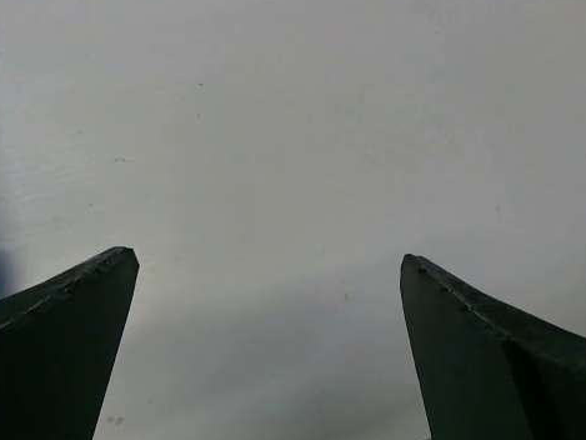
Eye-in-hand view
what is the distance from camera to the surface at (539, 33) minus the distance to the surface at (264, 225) The gap is 0.097 metres.
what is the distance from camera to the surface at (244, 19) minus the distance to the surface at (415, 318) The gap is 0.224 metres.
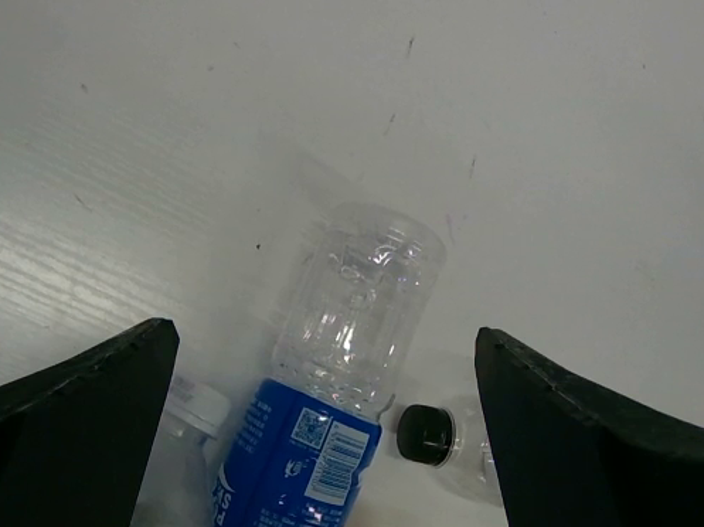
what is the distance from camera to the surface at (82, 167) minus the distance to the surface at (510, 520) The gap is 0.147 metres.
